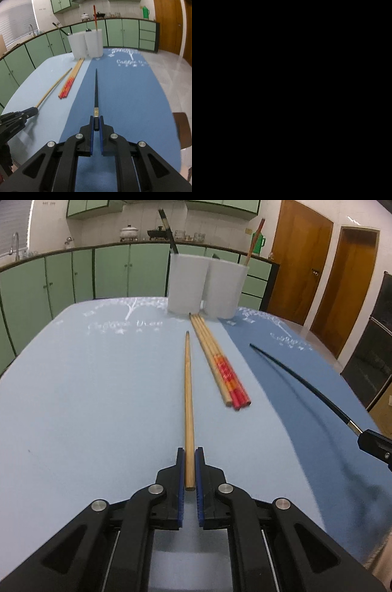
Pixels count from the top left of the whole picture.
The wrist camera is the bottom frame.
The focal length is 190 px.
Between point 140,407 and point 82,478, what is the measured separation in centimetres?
7.8

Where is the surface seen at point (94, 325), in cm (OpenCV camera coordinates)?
(-17.1, -12.4, 26.6)

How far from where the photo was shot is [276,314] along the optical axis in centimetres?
247.0

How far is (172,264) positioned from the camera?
10.70 inches

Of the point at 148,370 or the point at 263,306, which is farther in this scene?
the point at 263,306

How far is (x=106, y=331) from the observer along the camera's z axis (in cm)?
25.0

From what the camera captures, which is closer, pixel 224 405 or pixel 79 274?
pixel 224 405

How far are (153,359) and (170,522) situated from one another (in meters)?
0.18

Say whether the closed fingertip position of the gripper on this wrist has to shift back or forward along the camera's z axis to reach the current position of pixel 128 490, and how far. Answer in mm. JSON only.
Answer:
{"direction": "back", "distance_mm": 25}

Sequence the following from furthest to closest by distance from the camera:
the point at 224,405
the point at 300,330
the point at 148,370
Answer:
the point at 300,330 → the point at 148,370 → the point at 224,405

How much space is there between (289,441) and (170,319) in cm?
27.0

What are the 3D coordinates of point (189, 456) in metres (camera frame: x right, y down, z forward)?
(-0.004, 0.040, 0.119)

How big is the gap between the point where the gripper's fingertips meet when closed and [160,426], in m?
0.03

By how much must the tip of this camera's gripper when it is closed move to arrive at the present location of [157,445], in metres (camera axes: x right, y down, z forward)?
(-0.024, -0.005, 0.004)

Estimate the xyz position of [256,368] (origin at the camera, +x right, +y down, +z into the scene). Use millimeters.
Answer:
(80, -36, 233)

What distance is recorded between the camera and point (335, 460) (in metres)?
0.14

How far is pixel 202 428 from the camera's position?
0.15m

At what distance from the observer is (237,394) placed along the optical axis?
0.600 feet

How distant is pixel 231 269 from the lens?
277 millimetres

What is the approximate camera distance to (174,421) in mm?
152

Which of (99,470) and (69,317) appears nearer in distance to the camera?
(99,470)

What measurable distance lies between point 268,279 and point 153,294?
4.338ft

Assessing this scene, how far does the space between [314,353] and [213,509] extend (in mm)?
388

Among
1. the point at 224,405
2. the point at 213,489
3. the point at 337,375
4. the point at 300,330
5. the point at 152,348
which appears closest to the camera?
the point at 213,489

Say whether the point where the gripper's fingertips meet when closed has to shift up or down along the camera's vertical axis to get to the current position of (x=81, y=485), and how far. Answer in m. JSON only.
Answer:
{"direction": "down", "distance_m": 0.019}

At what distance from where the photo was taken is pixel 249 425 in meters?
0.16

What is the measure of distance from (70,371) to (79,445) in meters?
0.10
